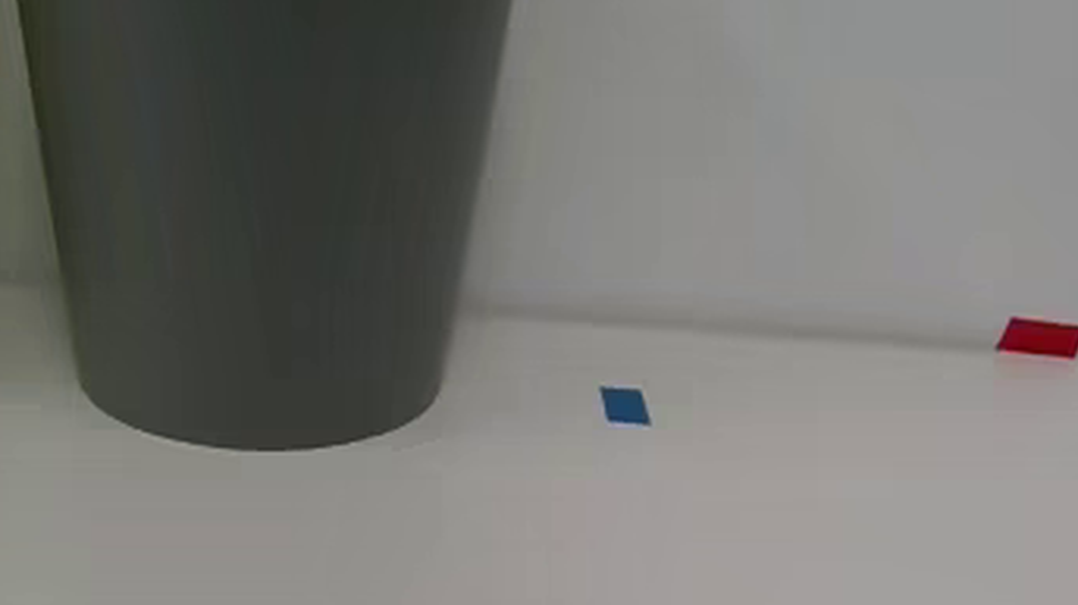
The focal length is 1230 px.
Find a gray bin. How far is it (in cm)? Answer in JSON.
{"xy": [267, 86], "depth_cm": 40.0}
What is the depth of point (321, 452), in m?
0.479
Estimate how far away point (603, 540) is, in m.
0.434
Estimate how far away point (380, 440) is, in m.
0.492
